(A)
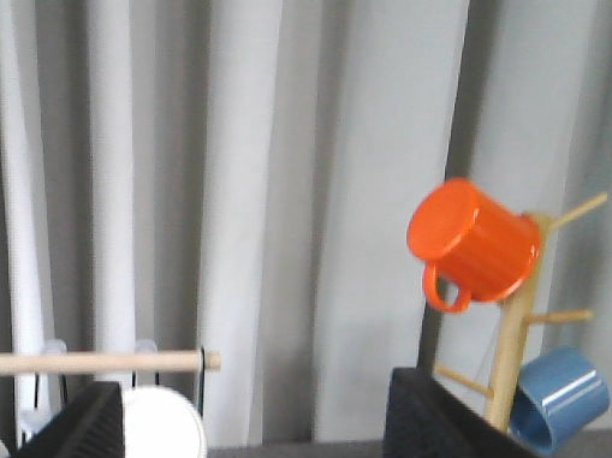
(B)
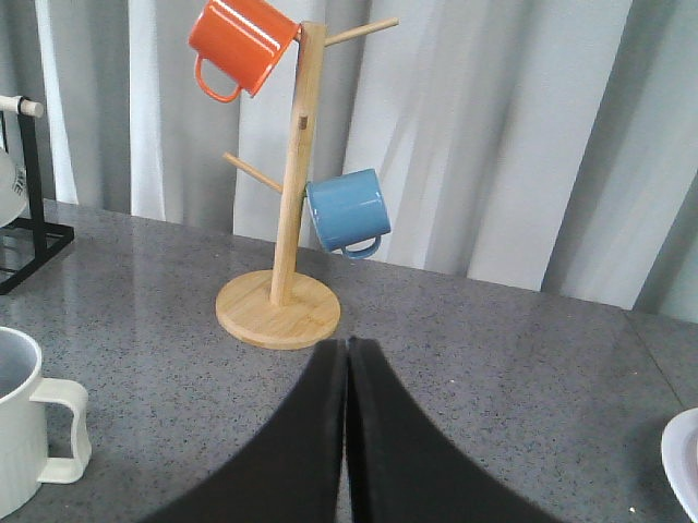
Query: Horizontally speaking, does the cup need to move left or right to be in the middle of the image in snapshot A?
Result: left
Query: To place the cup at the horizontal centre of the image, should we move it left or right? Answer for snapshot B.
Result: right
